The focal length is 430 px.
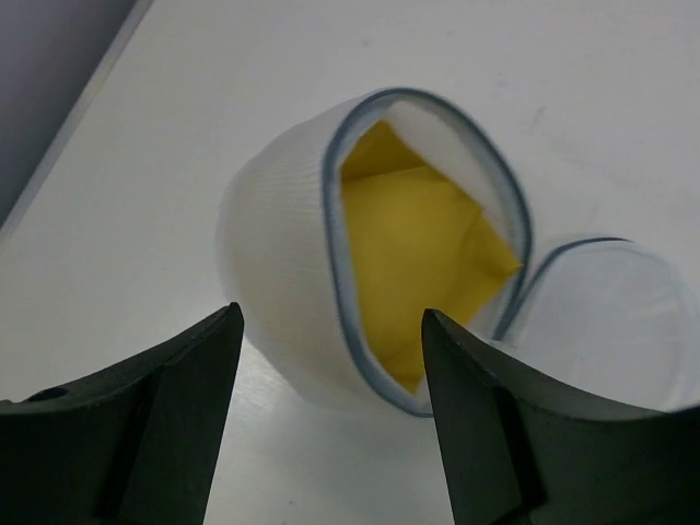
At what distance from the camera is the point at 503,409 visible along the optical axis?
0.239ft

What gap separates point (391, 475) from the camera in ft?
1.012

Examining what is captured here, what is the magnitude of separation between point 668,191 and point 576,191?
7.3cm

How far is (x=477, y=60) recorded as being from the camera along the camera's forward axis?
1.077 ft

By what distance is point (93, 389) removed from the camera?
0.077m

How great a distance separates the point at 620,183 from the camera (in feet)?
1.072

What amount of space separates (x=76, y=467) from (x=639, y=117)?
40.5 centimetres

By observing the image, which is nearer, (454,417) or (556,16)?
(454,417)

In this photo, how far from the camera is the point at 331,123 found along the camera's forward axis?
175 millimetres

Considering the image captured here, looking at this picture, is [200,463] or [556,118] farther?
[556,118]

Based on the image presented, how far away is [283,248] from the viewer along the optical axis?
0.197 meters

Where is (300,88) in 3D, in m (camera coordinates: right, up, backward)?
(-0.036, 0.134, -0.322)

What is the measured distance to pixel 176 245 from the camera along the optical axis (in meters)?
0.313

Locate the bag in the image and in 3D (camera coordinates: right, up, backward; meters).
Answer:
[421, 241], at (0.042, 0.014, -0.244)

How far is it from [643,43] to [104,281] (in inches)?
17.79

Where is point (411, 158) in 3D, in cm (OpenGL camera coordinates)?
(3.7, 6.3, -25.1)

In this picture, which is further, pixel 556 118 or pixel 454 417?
pixel 556 118

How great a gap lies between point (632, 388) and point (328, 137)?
0.959 feet
